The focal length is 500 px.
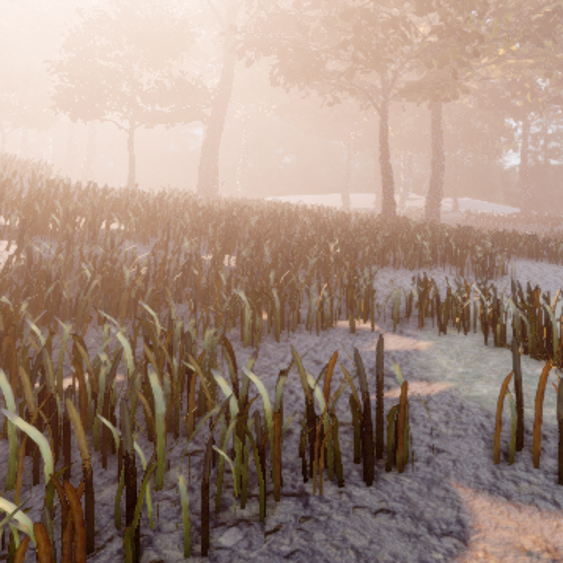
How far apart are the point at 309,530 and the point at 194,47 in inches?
1901

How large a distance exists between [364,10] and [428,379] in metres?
22.5

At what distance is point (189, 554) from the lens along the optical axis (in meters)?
4.09

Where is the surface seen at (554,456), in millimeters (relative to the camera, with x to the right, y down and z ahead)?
(2806, 1763, 5079)

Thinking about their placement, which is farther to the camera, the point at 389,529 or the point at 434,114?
the point at 434,114

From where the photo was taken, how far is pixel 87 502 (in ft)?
13.7

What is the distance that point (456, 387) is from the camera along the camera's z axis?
7117mm

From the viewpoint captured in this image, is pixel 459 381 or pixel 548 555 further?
pixel 459 381

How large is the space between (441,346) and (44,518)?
734 cm

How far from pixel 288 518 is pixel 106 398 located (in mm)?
2150

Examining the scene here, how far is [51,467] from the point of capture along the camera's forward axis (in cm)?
426

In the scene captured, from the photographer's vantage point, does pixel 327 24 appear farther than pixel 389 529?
Yes

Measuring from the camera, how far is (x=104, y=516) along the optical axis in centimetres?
469

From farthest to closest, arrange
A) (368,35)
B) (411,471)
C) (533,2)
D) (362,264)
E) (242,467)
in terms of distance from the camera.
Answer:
(533,2) → (368,35) → (362,264) → (411,471) → (242,467)

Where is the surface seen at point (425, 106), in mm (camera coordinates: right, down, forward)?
(16740, -20337, 54192)

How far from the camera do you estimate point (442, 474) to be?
4.93 m

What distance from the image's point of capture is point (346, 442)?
5.69 m

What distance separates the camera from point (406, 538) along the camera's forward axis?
160 inches

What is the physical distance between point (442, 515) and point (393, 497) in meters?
0.46

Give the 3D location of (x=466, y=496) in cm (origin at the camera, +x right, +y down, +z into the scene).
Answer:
(166, 186, 454)

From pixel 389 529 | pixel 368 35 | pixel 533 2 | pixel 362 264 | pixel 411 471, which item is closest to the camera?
pixel 389 529

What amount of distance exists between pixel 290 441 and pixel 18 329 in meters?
4.22

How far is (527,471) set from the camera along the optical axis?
4.86 metres
